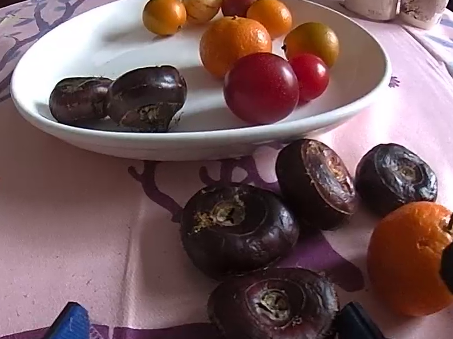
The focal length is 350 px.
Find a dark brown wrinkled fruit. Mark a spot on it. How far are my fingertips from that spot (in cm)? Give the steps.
Where the fingertips would meet: pixel (211, 305), depth ≈ 13.1 cm
Dark brown wrinkled fruit: pixel (234, 228), depth ≈ 13.1 cm
Ahead = object depth - fingertip depth = 13.1 - 13.1 = 0.0 cm
Right of the fingertips ≈ 0.9 cm
Down from the fingertips ≈ -3.0 cm
Straight-line distance = sqrt(ahead^2 + right^2 + down^2) = sqrt(0.0^2 + 0.9^2 + (-3.0)^2) = 3.1 cm
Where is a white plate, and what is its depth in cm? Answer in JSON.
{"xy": [108, 41], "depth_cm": 26.4}
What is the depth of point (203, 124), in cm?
18.5
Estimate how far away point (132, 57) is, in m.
0.251
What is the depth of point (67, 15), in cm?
35.8
